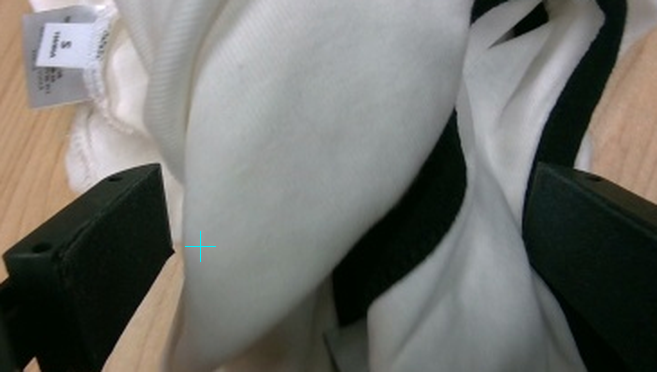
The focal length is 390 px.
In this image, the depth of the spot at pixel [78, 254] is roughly 2 inches.
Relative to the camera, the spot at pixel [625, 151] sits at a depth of 5 inches.
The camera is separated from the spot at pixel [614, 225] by 3 inches.
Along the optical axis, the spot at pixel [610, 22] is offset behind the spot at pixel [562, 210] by 1 inch.
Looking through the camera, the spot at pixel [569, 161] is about 4 inches away.
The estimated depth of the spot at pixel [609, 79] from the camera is 5 inches.
